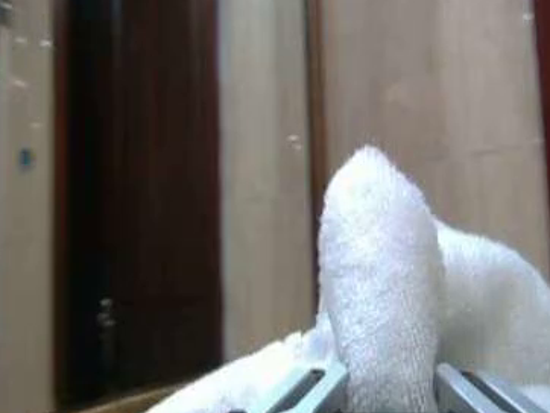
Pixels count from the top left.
Which object lies further away from the lens, the towel at column 380, row 281 or the point at column 67, row 249? the point at column 67, row 249
Depth to the point at column 357, row 11, please. (Unit: feet) 3.4 feet
Which lies at a shorter distance from the camera: the point at column 186, row 25 or the point at column 281, row 29? the point at column 281, row 29
I'm trying to tell which is farther from the camera, the point at column 99, row 380 or the point at column 535, row 187. the point at column 99, row 380
Tell me if the point at column 146, row 186 is nearer to the camera than 4 feet. Return a boolean. false
